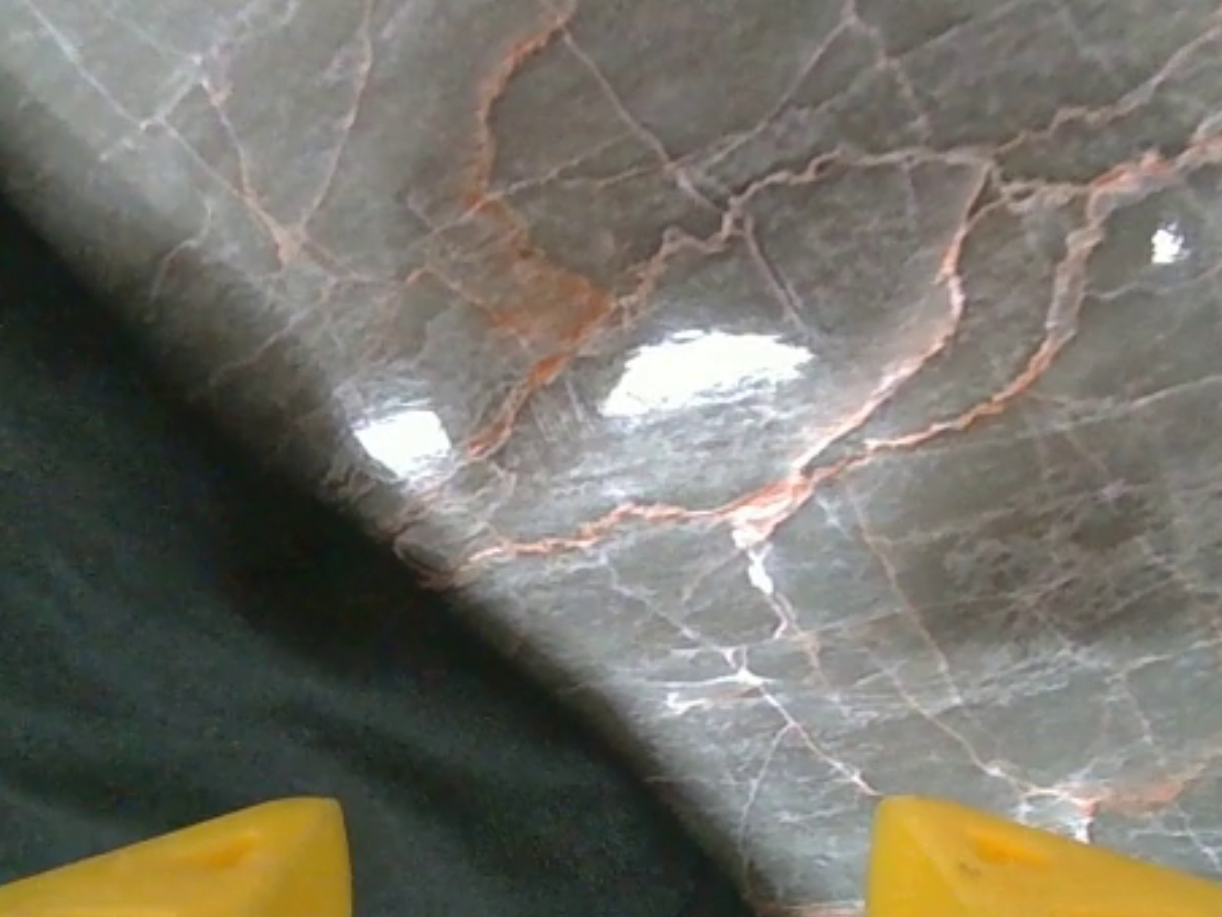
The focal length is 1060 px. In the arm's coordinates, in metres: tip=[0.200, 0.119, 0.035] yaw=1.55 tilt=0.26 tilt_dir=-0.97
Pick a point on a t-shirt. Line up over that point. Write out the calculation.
T-shirt: pixel (52, 620)
Going straight down, the gripper lands at: (654, 655)
Error right in the picture: about -0.064 m
Error up in the picture: about 0.002 m
Picture right, in the arm's axes = (cos(yaw), sin(yaw)) = (cos(1.55), sin(1.55)) = (0.021, 1.000)
Picture up, in the arm's axes = (-sin(yaw), cos(yaw)) = (-1.000, 0.021)
Move = error right * picture right + error up * picture up = -0.064 * (0.021, 1.000) + 0.002 * (-1.000, 0.021) = (-0.003, -0.064) m
Goal = tip + move = (0.200, 0.119) + (-0.003, -0.064) = (0.197, 0.055) m
Distance to move = sqrt((-0.003)^2 + (-0.064)^2) = 0.064 m
Lined up to begin with (within 0.02 m)? 0.064 >= 0.02, so no
